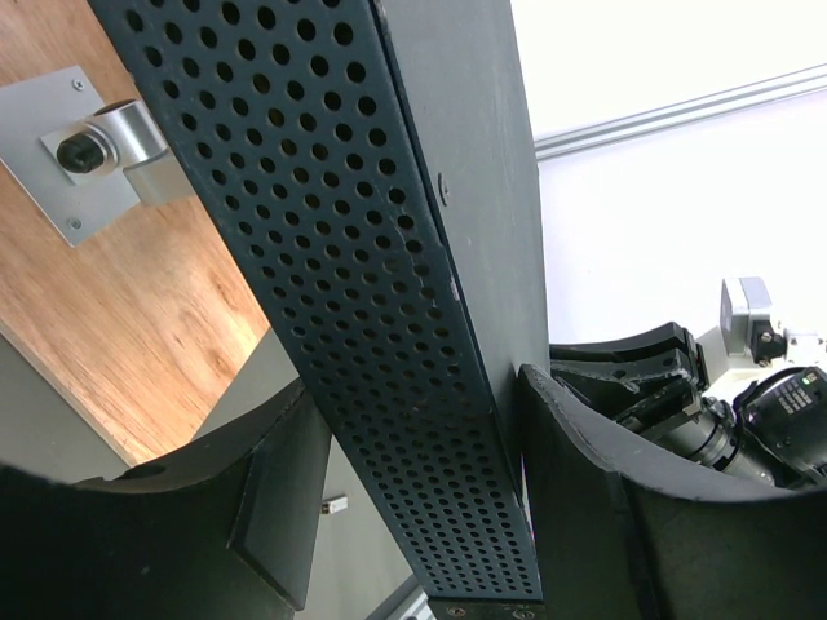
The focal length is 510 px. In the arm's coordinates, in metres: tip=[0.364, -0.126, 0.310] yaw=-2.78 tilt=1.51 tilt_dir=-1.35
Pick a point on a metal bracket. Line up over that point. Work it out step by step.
Metal bracket: at (53, 109)
Going straight down, the gripper lands: left of the picture
Gap right in the picture ~ -0.029 m (measured in the arm's xy plane; from this camera angle, the point appears right of the landing spot)
Gap up in the picture ~ 0.234 m
Picture right, in the arm's axes = (cos(yaw), sin(yaw)) = (cos(-2.78), sin(-2.78)) = (-0.935, -0.354)
Picture up, in the arm's axes = (-sin(yaw), cos(yaw)) = (0.354, -0.935)
Move = gap right * picture right + gap up * picture up = -0.029 * (-0.935, -0.354) + 0.234 * (0.354, -0.935) = (0.110, -0.209) m
New position = tip + move = (0.364, -0.126) + (0.110, -0.209) = (0.474, -0.335) m
Length of the move = sqrt(0.110**2 + (-0.209)**2) = 0.236 m
Lined up before the move (within 0.02 m)? 0.236 >= 0.02, so no
